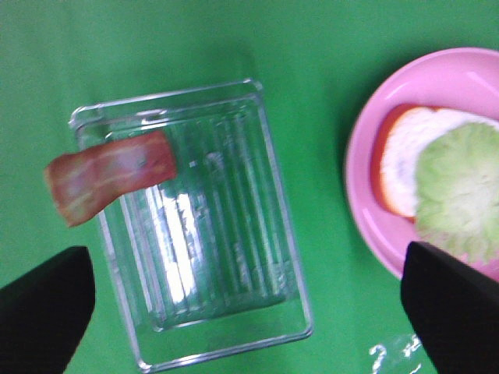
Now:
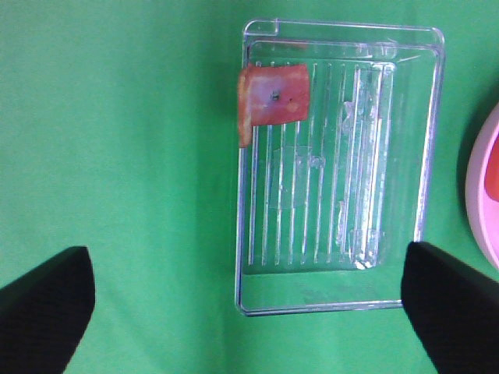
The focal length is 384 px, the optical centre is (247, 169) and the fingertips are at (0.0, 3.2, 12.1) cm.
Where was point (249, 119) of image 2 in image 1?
[79, 199]
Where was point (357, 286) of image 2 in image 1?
[265, 323]
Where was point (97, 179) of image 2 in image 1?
out of view
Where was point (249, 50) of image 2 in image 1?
[78, 135]
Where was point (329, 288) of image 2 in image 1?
[237, 330]
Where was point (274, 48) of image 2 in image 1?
[114, 125]
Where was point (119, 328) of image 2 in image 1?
out of view
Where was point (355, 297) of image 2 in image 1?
[260, 335]
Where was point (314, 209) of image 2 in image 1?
[211, 256]
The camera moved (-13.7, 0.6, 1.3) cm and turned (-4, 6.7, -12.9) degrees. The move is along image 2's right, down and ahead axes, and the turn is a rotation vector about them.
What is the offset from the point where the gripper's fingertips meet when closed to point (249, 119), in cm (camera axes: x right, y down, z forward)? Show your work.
Match in image 1: (79, 199)
Lens distortion: small
With the camera's turn undone = (79, 199) rotated by (4, -6.7, 12.9) degrees = (23, 127)
Parallax in x = 23 − 249 = -226 px
Pixels from centre = 23 − 247 = -224 px
Depth = (focal length × move right − pixels from centre × move ahead) ÷ parallax = (384 × (-13.7) − (-224) × 1.3) ÷ (-226) = (-5260.8 − (-291.2)) ÷ (-226) = -4969.6 ÷ (-226) = 22.0 cm
Right of the camera = (x − centre x) × depth ÷ focal length = (249 − 247) × 22.0 ÷ 384 = 0.1 cm
Down from the camera = (y − centre y) × depth ÷ focal length = (119 − 169) × 22.0 ÷ 384 = -2.9 cm
Offset = (right, down, depth) − fingertips = (0.1, -2.9, 22.0) − (0.0, 3.2, 12.1) = (0.1, -6.1, 9.9) cm
Is that point where the fingertips would close? no
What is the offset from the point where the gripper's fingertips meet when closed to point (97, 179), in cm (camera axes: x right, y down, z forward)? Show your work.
Match in image 1: out of view, so can't triangulate
Depth by eye ≈ 28.1 cm
Right of the camera = (x − centre x) × depth ÷ focal length = (97 − 247) × 28.1 ÷ 384 = -11.0 cm
Down from the camera = (y − centre y) × depth ÷ focal length = (179 − 169) × 28.1 ÷ 384 = 0.7 cm
Offset = (right, down, depth) − fingertips = (-11.0, 0.7, 28.1) − (0.0, 3.2, 12.1) = (-11.0, -2.5, 16.0) cm
Is that point where the fingertips would close? no
